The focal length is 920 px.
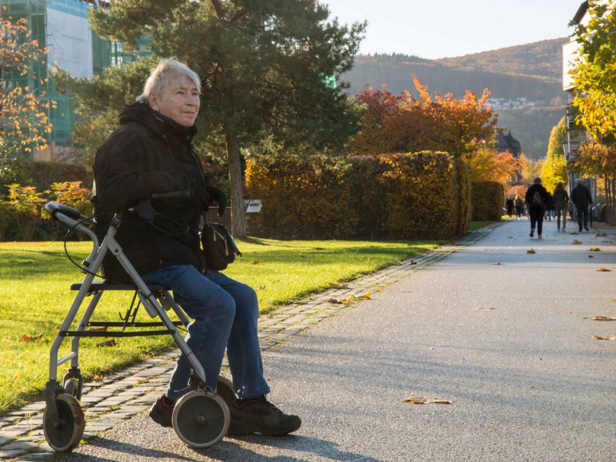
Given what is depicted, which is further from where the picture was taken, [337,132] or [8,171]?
[8,171]

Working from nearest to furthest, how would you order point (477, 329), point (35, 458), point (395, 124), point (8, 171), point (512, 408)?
point (35, 458), point (512, 408), point (477, 329), point (8, 171), point (395, 124)

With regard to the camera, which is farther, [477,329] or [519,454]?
[477,329]

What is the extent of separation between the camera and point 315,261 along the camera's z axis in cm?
1733

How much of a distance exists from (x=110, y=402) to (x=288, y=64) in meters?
21.4

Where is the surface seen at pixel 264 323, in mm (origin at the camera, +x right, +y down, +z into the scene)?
(-411, 872, 8644)

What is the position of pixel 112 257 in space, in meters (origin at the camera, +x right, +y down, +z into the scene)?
(-0.90, 0.12, 4.22)

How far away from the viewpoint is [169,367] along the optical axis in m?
6.26

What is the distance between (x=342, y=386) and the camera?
5667 mm

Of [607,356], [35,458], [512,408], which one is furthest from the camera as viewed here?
[607,356]

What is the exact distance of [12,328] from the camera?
8.07m

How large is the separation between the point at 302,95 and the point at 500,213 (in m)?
33.6

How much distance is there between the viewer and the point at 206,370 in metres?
4.24

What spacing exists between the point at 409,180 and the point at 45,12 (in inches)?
1934

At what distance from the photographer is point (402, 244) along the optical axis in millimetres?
24202

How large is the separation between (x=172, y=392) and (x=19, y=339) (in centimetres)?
349

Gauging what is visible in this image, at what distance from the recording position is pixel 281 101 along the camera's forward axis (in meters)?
26.2

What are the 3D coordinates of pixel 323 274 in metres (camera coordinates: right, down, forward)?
(0.24, 0.67, 14.00)

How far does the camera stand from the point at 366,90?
5251 cm

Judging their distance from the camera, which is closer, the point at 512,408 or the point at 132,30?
the point at 512,408

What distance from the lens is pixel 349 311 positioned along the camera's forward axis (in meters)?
9.69

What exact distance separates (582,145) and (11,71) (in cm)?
4031

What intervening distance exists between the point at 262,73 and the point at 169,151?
20.8 metres
